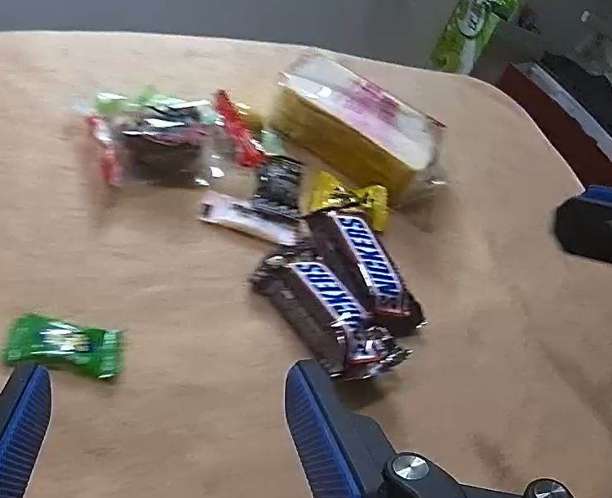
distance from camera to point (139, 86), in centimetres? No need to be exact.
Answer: 29 cm
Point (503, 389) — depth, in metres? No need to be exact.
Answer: 0.25 m
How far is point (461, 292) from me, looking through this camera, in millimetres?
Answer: 286 mm
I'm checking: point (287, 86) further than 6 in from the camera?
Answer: yep
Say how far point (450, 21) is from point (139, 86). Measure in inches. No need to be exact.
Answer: 33 in
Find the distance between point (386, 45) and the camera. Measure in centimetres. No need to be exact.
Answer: 93 cm
